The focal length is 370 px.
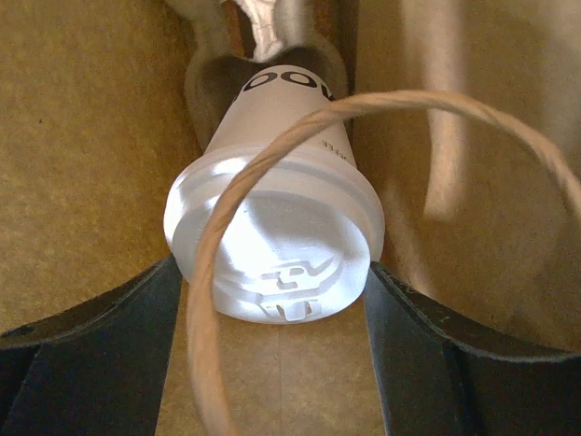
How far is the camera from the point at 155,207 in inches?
6.32

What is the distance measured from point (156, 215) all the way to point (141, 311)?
0.068m

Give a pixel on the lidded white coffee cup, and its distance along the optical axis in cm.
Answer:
(274, 238), 13.4 cm

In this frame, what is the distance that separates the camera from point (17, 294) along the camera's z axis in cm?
12.0

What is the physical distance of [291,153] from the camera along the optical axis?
0.120 meters

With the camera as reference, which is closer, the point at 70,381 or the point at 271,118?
the point at 70,381

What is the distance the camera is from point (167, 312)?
4.83 inches

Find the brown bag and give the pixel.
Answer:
[78,135]

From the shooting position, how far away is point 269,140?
0.404 ft

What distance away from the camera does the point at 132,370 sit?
0.096m

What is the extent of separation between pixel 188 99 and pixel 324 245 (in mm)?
102

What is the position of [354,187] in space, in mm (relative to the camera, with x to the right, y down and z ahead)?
(22, -11, 126)

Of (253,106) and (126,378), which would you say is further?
(253,106)

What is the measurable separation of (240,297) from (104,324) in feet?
0.263

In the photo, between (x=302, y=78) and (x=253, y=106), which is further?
(x=302, y=78)

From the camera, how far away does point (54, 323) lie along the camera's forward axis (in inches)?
3.11

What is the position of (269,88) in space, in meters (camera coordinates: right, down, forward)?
(-0.010, -0.060, 0.171)

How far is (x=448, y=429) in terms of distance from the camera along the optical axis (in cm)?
7.2

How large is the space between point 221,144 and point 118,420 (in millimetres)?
91
